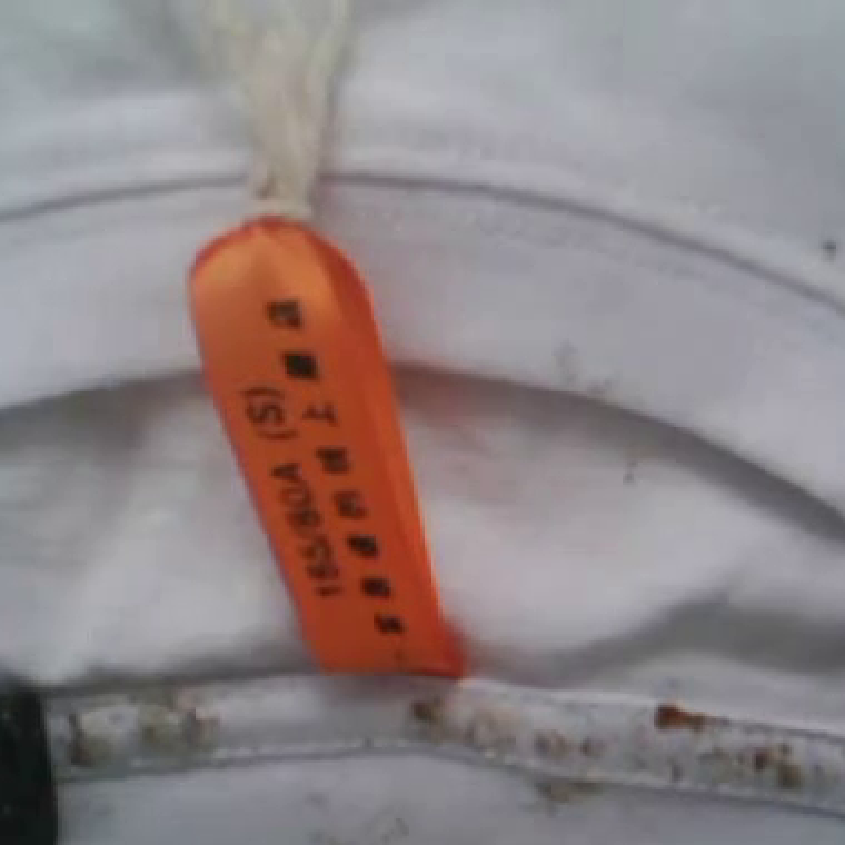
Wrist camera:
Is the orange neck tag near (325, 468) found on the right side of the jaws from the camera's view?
Nope.

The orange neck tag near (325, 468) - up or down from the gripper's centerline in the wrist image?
Up.

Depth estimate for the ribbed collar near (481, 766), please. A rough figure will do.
12 cm.

